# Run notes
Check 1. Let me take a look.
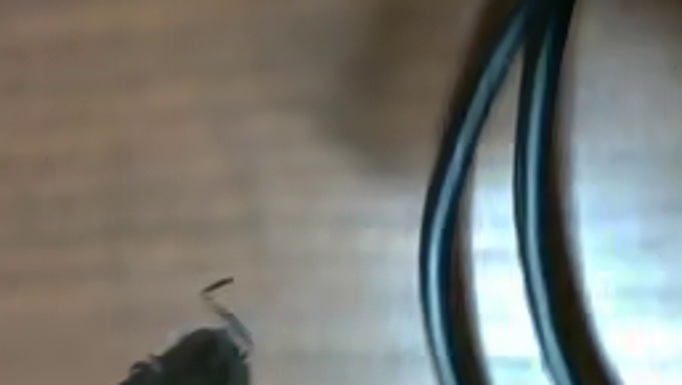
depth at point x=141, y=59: 12.9 cm.
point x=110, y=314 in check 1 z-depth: 15.2 cm.
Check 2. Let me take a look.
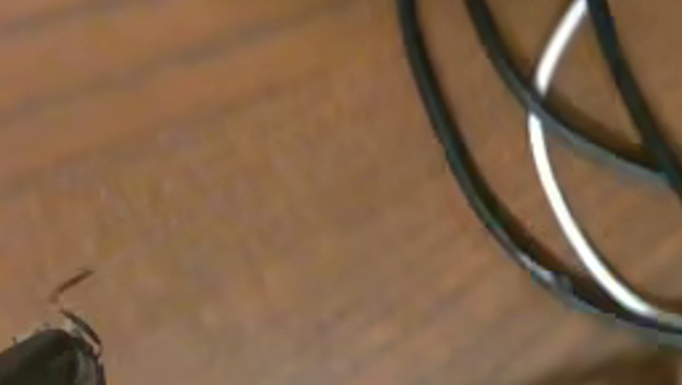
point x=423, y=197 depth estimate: 20.2 cm.
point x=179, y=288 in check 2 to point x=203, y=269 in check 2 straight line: 0.7 cm.
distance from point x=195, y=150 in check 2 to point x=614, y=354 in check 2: 10.8 cm.
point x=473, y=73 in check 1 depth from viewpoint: 11.1 cm.
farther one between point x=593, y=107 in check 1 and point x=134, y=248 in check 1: Point x=134, y=248 in check 1.
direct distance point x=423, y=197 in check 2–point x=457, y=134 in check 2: 1.7 cm.
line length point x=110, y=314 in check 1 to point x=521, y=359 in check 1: 6.8 cm.
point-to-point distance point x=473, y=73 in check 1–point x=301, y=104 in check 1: 2.5 cm.
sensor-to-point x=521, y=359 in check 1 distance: 12.7 cm.
